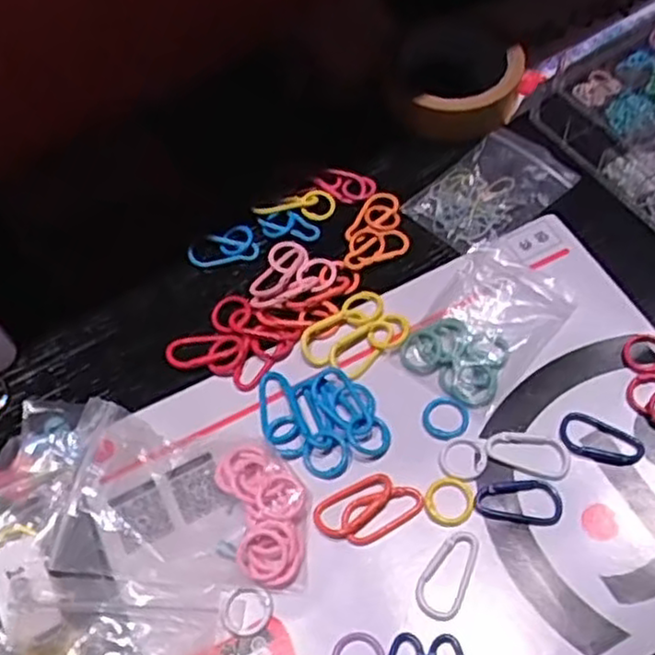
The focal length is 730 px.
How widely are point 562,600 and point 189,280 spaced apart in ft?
0.956

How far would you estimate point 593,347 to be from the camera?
0.415 meters

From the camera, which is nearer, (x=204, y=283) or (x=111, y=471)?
(x=111, y=471)

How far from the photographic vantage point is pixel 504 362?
16.22 inches

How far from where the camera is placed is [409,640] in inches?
13.34

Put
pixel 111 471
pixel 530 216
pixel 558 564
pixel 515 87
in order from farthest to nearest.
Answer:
pixel 515 87 > pixel 530 216 > pixel 111 471 > pixel 558 564

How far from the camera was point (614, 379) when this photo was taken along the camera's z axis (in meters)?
0.403

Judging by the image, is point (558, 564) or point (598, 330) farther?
point (598, 330)

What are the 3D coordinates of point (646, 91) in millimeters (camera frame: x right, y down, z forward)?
(207, -153, 474)

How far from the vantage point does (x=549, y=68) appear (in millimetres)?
539

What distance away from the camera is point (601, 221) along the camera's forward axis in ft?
1.517

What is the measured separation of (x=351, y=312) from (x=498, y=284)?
91 mm

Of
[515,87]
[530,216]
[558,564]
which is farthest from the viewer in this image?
[515,87]

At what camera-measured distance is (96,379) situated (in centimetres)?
44.2

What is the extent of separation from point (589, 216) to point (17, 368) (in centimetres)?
36.8

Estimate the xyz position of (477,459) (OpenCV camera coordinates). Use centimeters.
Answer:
(8.1, 7.1, 38.6)

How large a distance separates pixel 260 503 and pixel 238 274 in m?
0.162

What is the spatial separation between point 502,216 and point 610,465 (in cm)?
17.6

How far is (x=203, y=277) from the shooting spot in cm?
47.4

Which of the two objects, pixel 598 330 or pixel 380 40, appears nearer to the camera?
pixel 598 330

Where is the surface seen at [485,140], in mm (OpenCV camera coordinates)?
(107, -127, 499)

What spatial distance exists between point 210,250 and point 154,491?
0.163 metres

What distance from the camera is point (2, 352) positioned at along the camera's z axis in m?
0.441
